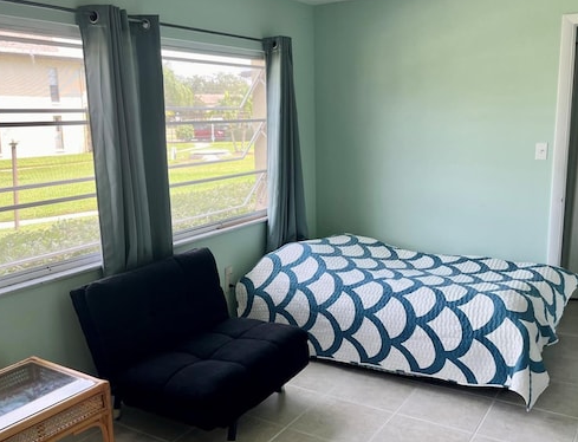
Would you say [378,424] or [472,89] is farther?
[472,89]

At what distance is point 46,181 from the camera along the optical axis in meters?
2.71

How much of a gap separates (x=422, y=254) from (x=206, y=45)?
201cm

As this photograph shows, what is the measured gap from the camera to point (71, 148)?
9.26 feet

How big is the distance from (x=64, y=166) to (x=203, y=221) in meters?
1.09

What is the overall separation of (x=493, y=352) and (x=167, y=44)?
2.41 metres

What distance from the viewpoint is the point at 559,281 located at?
3579mm

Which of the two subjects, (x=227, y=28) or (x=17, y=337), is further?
(x=227, y=28)

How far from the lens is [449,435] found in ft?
8.92

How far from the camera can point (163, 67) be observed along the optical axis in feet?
11.0

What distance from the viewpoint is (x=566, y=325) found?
405cm

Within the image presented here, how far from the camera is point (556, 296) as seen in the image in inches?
135

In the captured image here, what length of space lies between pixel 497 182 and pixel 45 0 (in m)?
3.00

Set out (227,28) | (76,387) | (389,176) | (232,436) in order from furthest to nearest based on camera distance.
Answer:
1. (389,176)
2. (227,28)
3. (232,436)
4. (76,387)

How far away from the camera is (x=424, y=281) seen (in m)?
3.41

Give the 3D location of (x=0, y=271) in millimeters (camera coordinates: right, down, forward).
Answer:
(-1276, 222, 2530)

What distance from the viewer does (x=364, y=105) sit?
14.5 feet

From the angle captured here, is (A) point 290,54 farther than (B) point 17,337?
Yes

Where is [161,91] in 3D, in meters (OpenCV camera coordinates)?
(-0.68, -0.69, 3.07)

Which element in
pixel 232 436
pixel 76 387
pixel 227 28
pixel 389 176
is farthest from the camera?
pixel 389 176

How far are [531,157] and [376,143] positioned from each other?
109cm

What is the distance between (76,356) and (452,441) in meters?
1.83

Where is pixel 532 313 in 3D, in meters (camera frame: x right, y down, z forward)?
(1.26, 0.48, 3.05)
